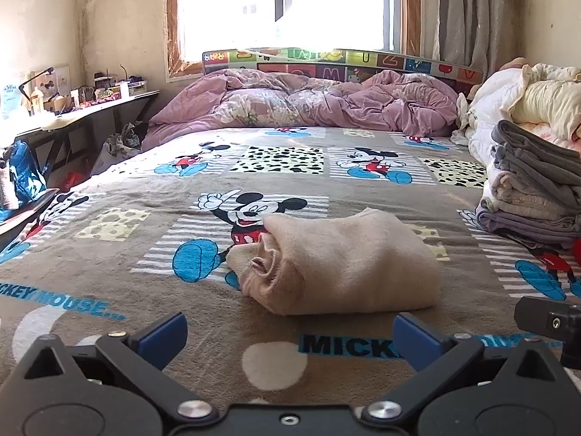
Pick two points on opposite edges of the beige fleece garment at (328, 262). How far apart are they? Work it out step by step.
Actual size ≈ 30.3 cm
Endpoints: (230, 267), (434, 257)
Size in pixels = √((434 - 230)² + (267 - 257)²) = 204 px
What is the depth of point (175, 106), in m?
1.64
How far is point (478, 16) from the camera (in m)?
1.32
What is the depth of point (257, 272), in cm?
36.9
